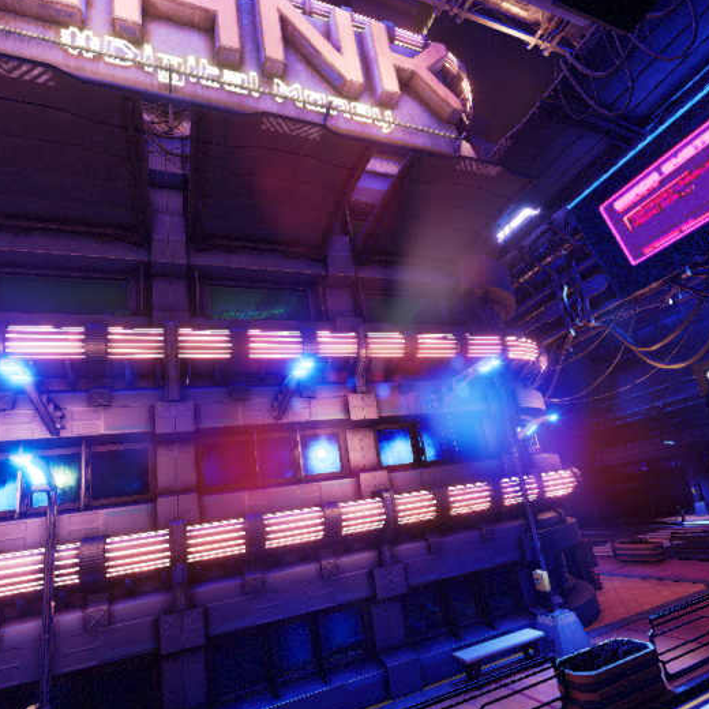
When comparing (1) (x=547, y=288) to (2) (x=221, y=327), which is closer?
(2) (x=221, y=327)

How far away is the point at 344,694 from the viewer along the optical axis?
969 centimetres

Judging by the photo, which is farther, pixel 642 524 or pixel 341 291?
pixel 642 524

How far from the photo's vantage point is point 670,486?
3629cm

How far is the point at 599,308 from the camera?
17.9 metres

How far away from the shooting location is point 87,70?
12422 mm

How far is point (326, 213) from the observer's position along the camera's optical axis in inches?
502

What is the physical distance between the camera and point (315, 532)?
33.2ft

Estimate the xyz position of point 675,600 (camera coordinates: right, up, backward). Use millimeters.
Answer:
(10730, -8236, -13713)

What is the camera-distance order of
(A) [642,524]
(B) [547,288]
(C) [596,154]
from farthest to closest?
(A) [642,524] → (B) [547,288] → (C) [596,154]

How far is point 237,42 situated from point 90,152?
22.1ft

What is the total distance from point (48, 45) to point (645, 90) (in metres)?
17.2

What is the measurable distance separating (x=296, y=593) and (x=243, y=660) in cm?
192

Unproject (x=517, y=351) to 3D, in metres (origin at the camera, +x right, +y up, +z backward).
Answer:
(5.59, 0.07, -14.84)

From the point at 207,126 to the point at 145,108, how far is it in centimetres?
494

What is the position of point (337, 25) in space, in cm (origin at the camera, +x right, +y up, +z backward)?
(-56, 1129, -1599)

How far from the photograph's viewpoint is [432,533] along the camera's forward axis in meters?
12.0

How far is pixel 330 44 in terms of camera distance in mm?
15486

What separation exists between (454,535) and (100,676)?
29.8 feet

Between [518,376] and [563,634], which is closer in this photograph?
[563,634]

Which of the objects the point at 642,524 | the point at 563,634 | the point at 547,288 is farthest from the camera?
the point at 642,524

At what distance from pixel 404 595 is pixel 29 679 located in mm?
8366

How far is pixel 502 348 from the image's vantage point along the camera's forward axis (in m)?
14.4
